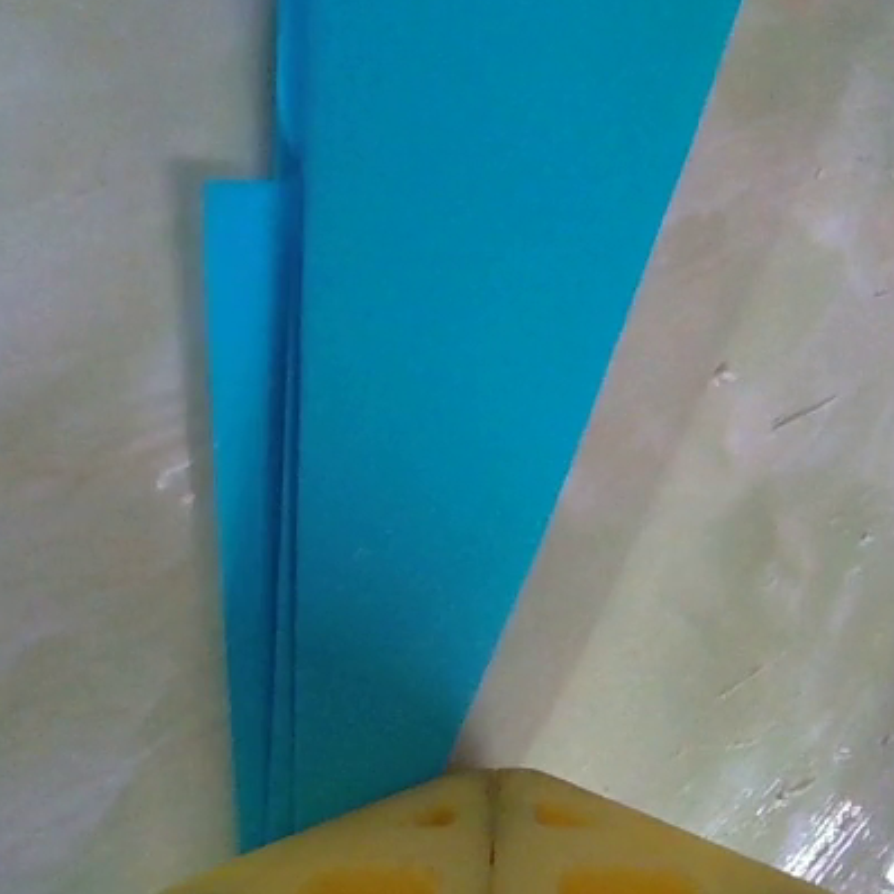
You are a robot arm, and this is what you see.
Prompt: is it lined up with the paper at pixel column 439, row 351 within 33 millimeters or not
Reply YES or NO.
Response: NO

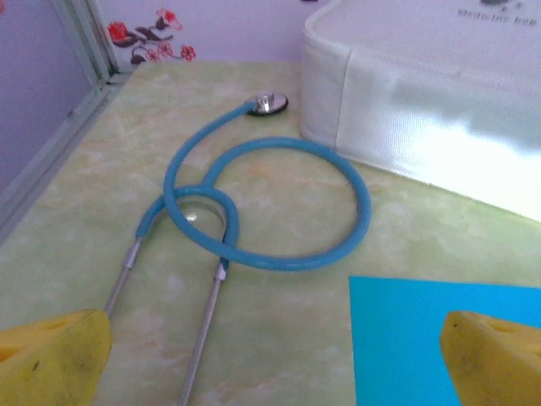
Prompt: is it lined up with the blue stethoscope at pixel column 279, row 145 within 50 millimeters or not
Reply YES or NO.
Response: YES

